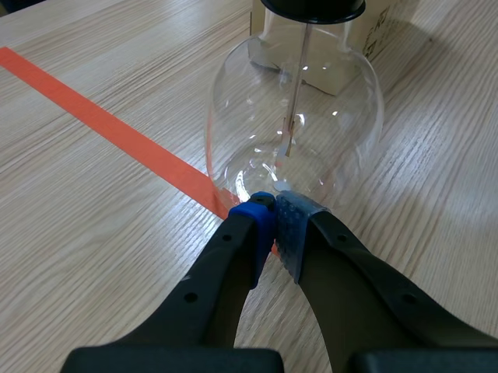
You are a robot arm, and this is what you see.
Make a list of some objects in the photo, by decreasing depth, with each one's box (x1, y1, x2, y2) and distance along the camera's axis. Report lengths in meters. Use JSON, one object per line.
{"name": "brown cardboard box", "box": [249, 0, 419, 95], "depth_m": 0.242}
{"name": "orange tape strip", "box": [0, 47, 227, 218], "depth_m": 0.209}

